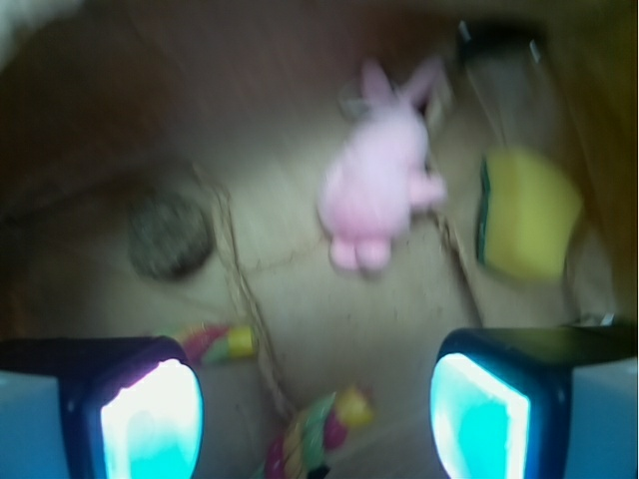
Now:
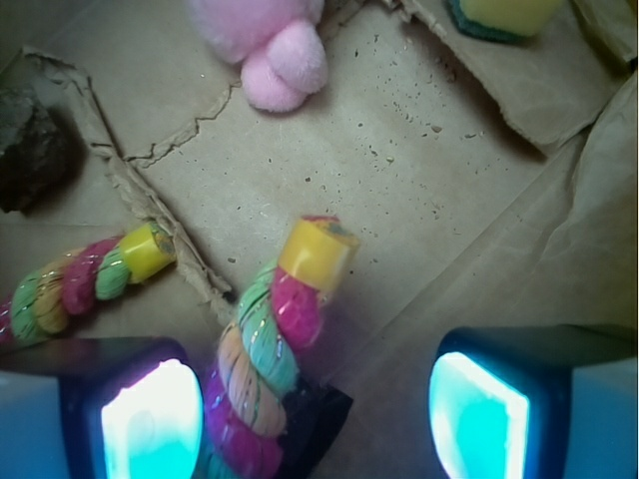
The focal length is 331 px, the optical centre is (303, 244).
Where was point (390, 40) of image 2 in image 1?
[431, 242]
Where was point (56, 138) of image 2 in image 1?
[204, 246]
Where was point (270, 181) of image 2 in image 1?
[325, 311]
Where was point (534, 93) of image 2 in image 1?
[508, 314]
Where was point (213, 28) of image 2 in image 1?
[329, 219]
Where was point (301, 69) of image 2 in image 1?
[372, 263]
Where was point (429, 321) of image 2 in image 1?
[393, 435]
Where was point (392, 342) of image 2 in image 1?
[366, 440]
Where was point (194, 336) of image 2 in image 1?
[247, 400]
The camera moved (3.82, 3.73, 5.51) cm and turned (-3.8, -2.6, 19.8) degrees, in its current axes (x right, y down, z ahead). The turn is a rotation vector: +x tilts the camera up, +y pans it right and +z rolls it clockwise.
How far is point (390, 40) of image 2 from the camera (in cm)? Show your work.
Match in image 1: (431, 242)
Lens distortion: too large to triangulate
Depth: about 11.6 cm
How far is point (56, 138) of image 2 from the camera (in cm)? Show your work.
Match in image 1: (204, 246)
Lens distortion: too large to triangulate
Depth: about 9.4 cm
